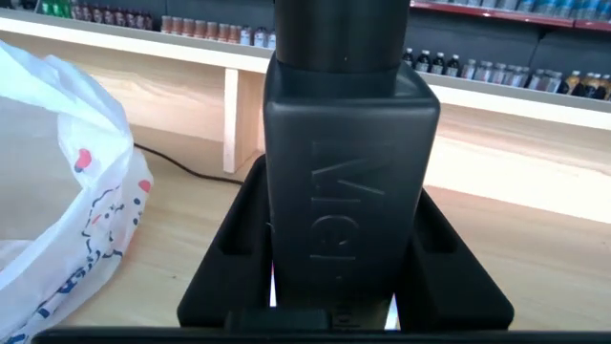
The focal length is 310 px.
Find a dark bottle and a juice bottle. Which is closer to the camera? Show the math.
Dark bottle: pixel (350, 104), depth ≈ 6.0 cm
Juice bottle: pixel (452, 68), depth ≈ 157.8 cm
Depths: 6.0 < 157.8
Closer: dark bottle
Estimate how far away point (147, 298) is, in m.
0.264
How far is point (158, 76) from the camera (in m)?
0.496
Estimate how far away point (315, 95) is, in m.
0.061
